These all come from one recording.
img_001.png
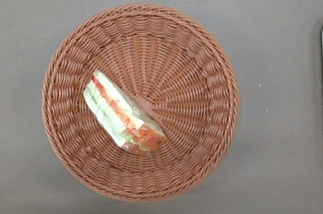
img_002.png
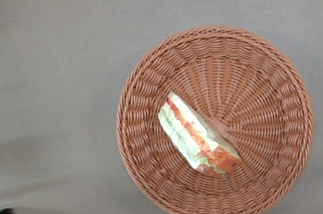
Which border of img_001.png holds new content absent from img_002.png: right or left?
right
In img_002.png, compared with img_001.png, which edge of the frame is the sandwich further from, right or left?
left
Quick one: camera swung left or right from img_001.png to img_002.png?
left
